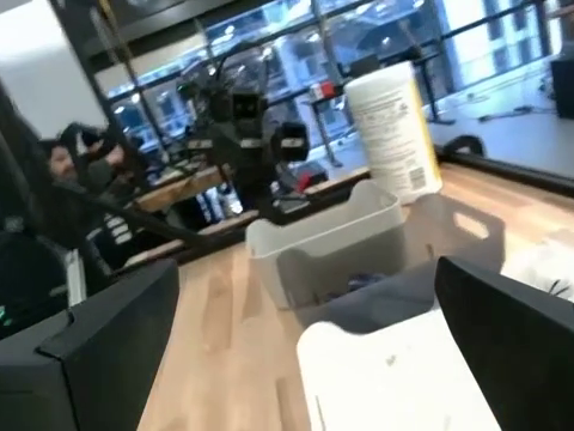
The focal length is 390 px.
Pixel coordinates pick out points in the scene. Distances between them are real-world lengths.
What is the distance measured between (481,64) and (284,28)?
2.31m

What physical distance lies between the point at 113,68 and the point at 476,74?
12.958ft

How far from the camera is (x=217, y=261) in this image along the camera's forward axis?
72.0 centimetres

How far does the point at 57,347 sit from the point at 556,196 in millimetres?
582

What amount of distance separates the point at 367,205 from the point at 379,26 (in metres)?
4.43

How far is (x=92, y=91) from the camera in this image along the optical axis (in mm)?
2644

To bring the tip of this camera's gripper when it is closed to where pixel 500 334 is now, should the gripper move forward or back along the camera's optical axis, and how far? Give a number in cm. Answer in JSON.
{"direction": "back", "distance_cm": 2.7}

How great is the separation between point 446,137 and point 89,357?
420.0cm

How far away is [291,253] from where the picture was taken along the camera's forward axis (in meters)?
0.44

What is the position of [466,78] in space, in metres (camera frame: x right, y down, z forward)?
(2.088, -1.590, 4.545)

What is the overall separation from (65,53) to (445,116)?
3.87 meters

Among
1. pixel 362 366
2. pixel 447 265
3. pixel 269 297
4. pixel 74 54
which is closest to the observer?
pixel 447 265

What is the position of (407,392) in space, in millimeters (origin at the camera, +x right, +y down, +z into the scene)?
(82, 120, 267)

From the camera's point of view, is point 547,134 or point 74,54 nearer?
point 74,54

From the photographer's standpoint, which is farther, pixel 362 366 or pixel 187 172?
pixel 187 172

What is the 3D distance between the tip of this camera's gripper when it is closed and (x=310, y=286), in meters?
0.36

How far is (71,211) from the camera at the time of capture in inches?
28.44

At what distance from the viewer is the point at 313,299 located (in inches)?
18.32

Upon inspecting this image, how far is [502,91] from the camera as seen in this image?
444.1 centimetres

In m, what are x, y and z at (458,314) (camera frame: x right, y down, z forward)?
(0.043, 0.025, 0.098)

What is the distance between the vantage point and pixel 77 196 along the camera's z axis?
714mm

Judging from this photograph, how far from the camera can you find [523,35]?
4.39 meters

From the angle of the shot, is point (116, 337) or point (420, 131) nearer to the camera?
point (116, 337)

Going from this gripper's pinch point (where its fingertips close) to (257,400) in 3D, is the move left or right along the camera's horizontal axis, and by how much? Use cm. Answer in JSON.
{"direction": "left", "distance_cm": 3.5}

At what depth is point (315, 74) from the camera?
446.1cm

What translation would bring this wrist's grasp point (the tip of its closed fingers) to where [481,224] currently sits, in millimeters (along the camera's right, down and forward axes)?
(174, -9, 260)

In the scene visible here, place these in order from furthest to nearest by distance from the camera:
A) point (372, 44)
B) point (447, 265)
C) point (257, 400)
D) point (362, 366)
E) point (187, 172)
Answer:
point (372, 44), point (187, 172), point (257, 400), point (362, 366), point (447, 265)
